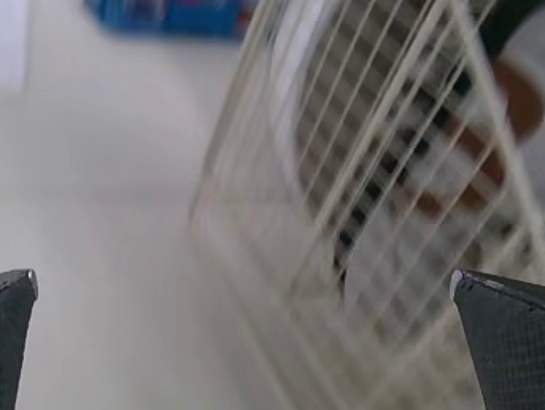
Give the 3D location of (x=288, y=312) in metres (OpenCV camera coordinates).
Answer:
(0.008, 0.055, 0.322)

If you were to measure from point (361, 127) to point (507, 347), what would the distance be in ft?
0.578

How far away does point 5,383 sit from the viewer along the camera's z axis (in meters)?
0.082

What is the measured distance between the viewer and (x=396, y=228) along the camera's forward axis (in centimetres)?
24.6

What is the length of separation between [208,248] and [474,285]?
0.247 m

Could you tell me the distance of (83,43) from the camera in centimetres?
47.5

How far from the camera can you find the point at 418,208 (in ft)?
0.777

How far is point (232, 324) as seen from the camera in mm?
303

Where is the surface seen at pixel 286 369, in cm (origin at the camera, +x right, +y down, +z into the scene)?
(0.7, 7.7, 29.3)

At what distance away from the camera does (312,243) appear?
0.292 meters

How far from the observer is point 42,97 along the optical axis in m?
0.399

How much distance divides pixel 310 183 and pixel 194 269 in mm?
81

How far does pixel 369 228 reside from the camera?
0.257 meters

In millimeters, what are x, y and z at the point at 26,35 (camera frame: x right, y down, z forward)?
(-180, -125, 450)

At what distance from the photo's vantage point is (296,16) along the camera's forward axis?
0.937 feet

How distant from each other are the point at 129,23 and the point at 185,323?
32.5cm

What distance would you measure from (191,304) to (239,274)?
0.038 meters
